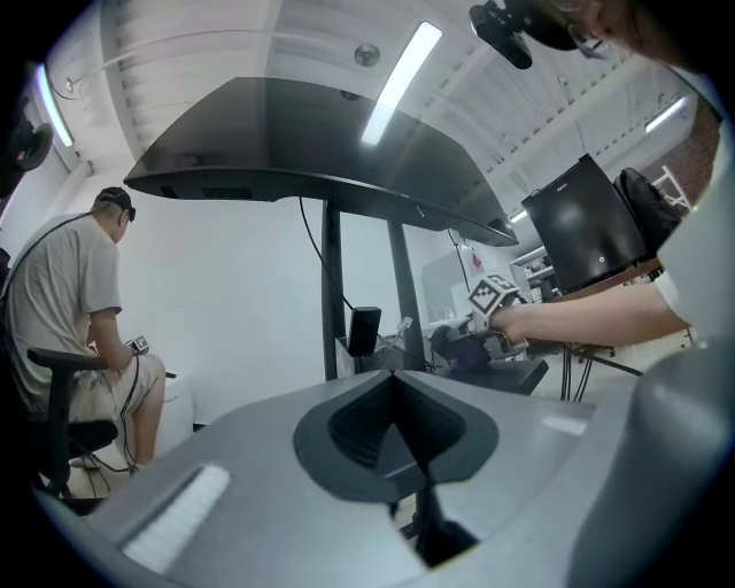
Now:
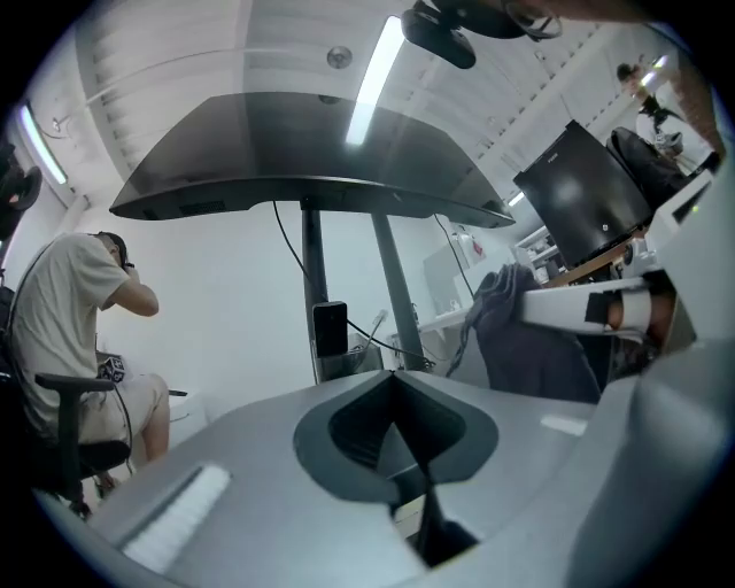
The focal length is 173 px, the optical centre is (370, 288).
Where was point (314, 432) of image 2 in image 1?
on the gripper
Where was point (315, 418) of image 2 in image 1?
on the gripper
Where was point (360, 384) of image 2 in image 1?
on the gripper
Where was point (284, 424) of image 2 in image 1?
on the gripper
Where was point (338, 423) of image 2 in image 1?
on the gripper
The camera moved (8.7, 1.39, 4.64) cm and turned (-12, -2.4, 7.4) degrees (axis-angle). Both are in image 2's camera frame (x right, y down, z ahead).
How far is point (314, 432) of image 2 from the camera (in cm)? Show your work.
In image 1: it moves with the camera, so can't triangulate
Depth ≈ 4.8 cm
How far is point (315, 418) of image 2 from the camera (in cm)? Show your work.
In image 1: it moves with the camera, so can't triangulate
Depth ≈ 5.6 cm
